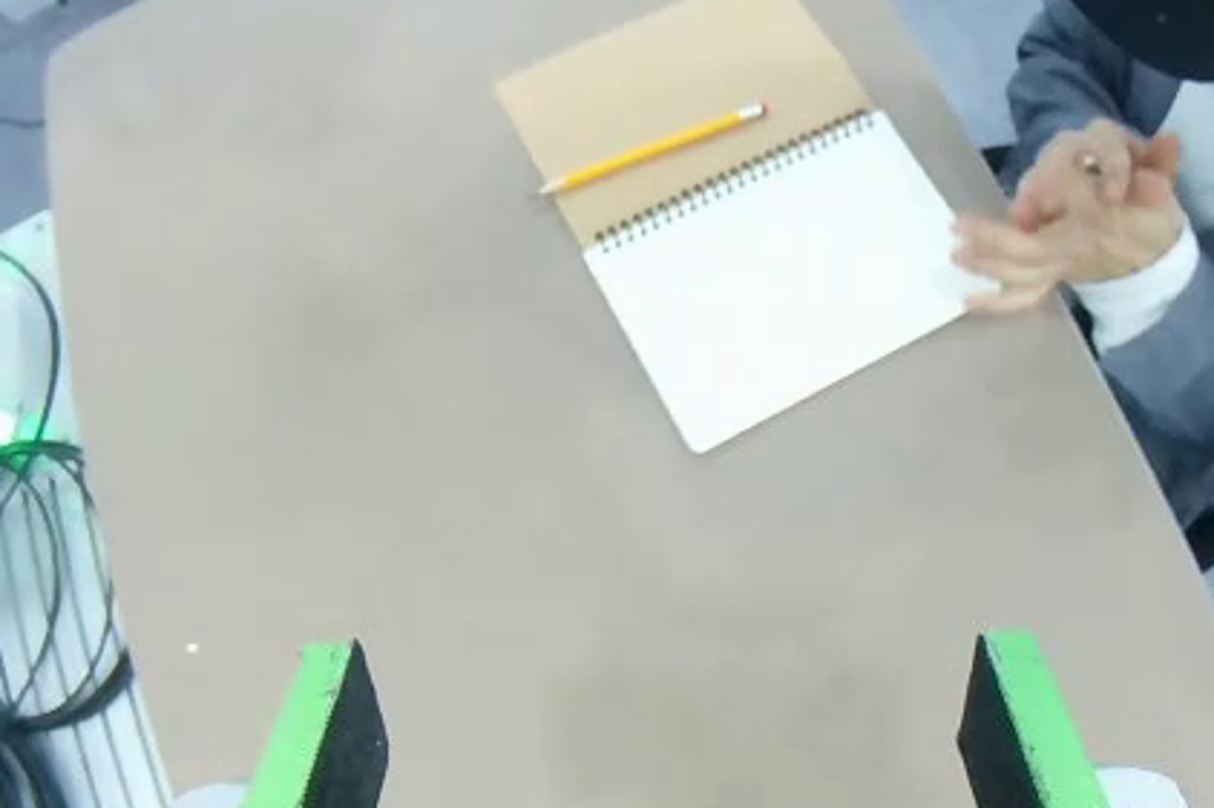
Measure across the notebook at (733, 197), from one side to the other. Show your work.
Real size ≈ 20.6 cm
Edges: (593, 272), (885, 117)
Size in pixels = √((885 - 593)² + (272 - 117)²) = 331 px
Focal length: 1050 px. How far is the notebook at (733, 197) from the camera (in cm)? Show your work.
Distance from the camera = focal length · real size / size in pixels = 1050 · 20.6 / 331 = 65.3 cm
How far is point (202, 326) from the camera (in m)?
0.582
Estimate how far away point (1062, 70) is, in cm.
67.8
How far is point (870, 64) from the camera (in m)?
0.653
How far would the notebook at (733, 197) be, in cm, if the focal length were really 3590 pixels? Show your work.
Distance from the camera = focal length · real size / size in pixels = 3590 · 20.6 / 331 = 223.4 cm
